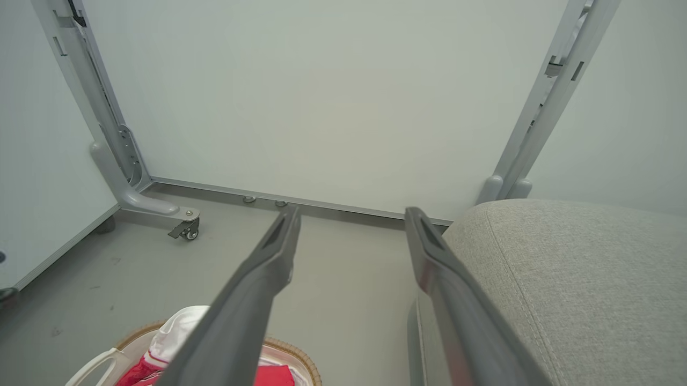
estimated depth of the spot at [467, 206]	27.2 inches
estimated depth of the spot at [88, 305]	21.1 inches
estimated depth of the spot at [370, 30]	19.7 inches
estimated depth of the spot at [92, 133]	22.6 inches
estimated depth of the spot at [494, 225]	13.4 inches
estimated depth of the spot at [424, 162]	25.2 inches
